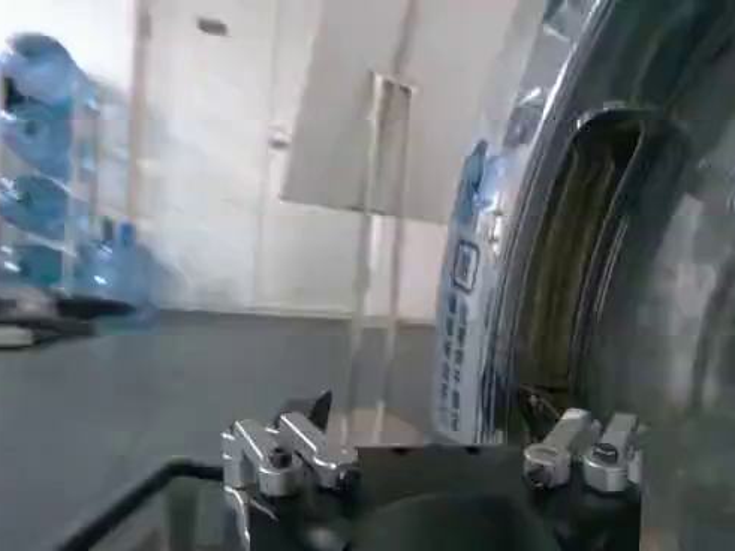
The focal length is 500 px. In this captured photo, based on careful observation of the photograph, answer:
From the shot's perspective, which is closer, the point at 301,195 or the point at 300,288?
the point at 301,195

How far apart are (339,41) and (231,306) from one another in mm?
2286

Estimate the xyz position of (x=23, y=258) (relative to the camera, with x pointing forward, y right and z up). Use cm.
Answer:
(262.2, -173.3, 8.6)

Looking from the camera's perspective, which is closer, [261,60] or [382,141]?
[382,141]

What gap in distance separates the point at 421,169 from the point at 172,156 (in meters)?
2.143

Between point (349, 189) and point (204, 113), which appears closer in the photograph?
point (349, 189)

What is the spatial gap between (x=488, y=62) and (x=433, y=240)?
5.799 ft

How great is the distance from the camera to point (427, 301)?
325.3 cm

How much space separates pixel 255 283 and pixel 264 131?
963 millimetres

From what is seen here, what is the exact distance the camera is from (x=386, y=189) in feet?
4.808

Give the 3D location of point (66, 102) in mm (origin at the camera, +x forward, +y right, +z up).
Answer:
(2631, -1519, 874)

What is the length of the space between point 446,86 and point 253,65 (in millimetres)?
2044

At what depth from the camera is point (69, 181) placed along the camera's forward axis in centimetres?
266.3

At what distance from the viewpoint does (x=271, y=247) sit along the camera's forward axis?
326.0cm

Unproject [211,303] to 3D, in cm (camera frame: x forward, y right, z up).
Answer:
(324.7, -98.8, -17.8)

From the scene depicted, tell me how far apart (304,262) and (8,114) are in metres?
1.688

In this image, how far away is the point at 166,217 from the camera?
3.162 m

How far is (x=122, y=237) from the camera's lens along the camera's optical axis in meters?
2.708

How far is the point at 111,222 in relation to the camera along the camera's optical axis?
10.187ft

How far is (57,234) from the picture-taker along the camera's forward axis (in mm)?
2664

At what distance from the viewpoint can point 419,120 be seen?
1460mm
